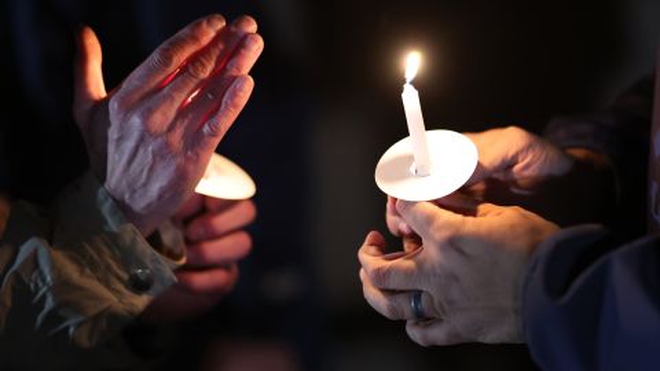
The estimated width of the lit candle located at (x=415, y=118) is 1.3 cm.
